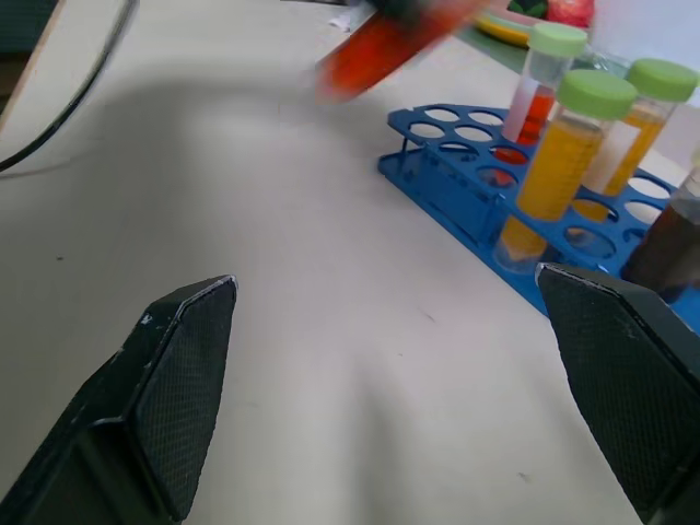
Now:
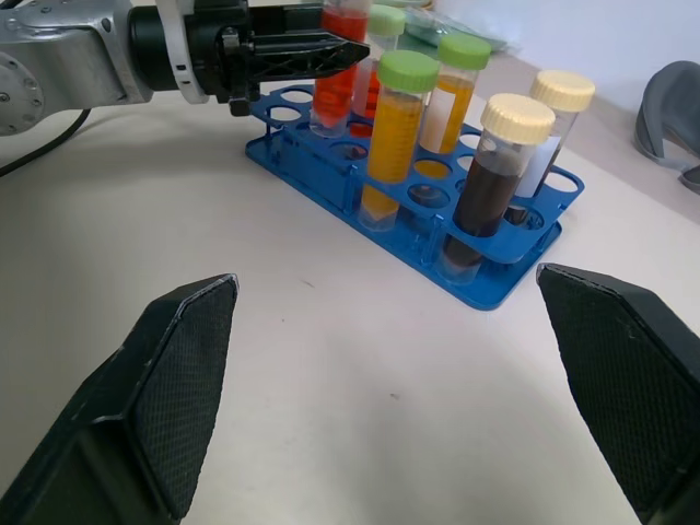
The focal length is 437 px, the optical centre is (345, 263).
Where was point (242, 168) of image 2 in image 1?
[370, 185]
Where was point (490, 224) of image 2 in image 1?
[674, 289]
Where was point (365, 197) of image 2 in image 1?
[506, 231]
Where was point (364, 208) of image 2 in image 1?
[502, 244]
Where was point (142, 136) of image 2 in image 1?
[279, 137]
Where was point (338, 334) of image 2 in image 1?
[458, 383]
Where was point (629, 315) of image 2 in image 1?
on the gripper
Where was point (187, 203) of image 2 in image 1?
[313, 209]
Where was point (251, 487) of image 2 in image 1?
out of view
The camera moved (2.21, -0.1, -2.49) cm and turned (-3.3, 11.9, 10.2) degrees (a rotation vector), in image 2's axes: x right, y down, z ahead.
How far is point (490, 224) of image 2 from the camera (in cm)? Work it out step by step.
In image 1: (674, 289)
Lens distortion: small
Corrected for the turn = (674, 289) rotated by (3.3, -11.9, -10.2) degrees = (548, 218)
Disparity in x = 548 - 490 = 58 px
Pixels from centre = 548 - 345 = 203 px
Depth = (focal length · move right - pixels from centre · move ahead) / disparity = (437 · 2.21 - 203 · (-2.49)) / 58 = (965.77 - (-505.47)) / 58 = 1471.24 / 58 = 25.4 cm
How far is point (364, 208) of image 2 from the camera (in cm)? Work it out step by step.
In image 1: (502, 244)
Lens distortion: small
Corrected for the turn = (502, 244) rotated by (3.3, -11.9, -10.2) degrees = (399, 202)
Disparity in x = 399 - 364 = 35 px
Pixels from centre = 399 - 345 = 54 px
Depth = (focal length · move right - pixels from centre · move ahead) / disparity = (437 · 2.21 - 54 · (-2.49)) / 35 = (965.77 - (-134.46)) / 35 = 1100.23 / 35 = 31.4 cm
